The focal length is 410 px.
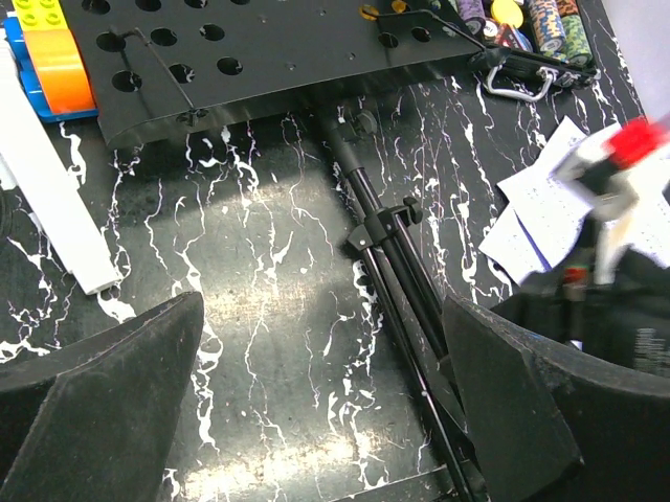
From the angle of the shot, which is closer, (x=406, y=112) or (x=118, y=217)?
(x=118, y=217)

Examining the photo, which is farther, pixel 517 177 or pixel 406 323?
pixel 517 177

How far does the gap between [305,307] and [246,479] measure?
145 millimetres

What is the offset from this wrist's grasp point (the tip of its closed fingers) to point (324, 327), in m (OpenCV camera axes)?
(-0.001, 0.049, 0.224)

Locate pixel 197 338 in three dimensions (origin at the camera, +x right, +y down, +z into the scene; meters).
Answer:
(-0.047, 0.030, 0.147)

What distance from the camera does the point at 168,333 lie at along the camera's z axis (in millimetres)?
117

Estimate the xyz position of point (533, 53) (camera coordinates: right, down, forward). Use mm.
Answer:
(275, -268, 541)

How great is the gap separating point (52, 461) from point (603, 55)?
0.869 m

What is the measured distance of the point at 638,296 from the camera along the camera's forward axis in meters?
0.217

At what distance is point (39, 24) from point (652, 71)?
0.861 metres

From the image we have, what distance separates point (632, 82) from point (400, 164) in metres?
0.526

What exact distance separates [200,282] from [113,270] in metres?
0.067

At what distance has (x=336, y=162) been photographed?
428 mm

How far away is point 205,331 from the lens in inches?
13.28

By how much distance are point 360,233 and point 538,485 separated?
0.312m

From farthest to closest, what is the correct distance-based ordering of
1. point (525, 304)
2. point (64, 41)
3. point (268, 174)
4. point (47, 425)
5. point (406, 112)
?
point (406, 112) > point (268, 174) > point (64, 41) > point (525, 304) > point (47, 425)

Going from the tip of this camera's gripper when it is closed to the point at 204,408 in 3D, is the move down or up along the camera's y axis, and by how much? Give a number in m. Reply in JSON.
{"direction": "down", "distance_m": 0.103}

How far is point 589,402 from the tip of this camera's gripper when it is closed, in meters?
0.094

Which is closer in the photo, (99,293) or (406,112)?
(99,293)

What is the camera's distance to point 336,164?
428mm

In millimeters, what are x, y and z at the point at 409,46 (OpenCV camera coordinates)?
(81, -204, 399)

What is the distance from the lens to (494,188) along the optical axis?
49.8 cm

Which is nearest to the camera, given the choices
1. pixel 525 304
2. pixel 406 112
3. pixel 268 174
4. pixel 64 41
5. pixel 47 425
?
pixel 47 425

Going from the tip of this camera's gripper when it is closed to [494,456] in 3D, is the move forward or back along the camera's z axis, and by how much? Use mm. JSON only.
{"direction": "back", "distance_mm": 44}

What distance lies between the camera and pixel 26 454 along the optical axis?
62mm

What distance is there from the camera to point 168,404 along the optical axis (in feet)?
0.387

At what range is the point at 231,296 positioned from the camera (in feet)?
1.158
